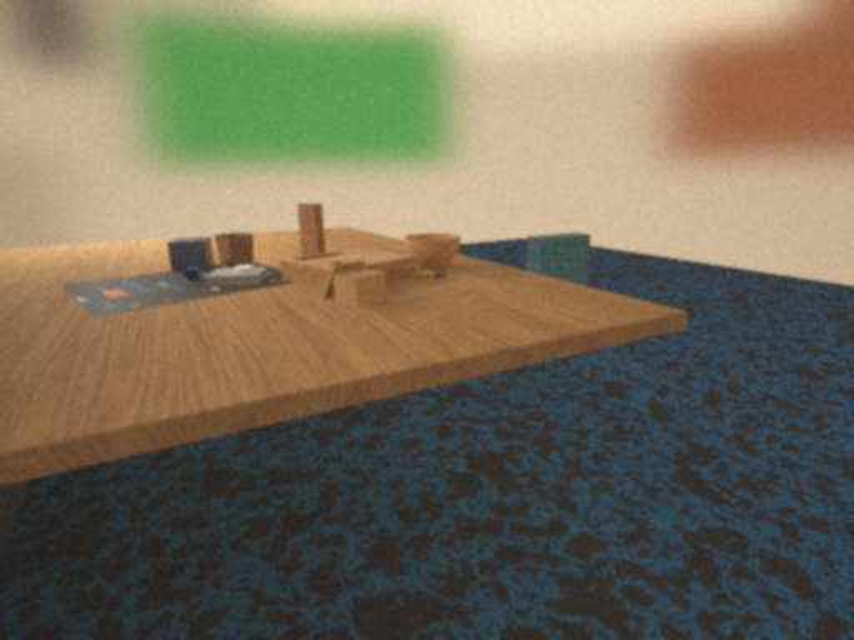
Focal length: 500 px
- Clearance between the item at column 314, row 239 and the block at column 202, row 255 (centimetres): 21 centimeters
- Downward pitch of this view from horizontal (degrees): 16 deg
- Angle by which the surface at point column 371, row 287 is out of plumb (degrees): 0 deg
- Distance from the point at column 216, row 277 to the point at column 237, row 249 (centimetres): 15 centimeters
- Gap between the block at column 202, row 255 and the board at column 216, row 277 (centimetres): 13 centimeters
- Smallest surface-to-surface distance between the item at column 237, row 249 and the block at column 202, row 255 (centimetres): 3 centimeters
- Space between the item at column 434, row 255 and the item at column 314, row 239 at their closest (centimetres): 23 centimeters
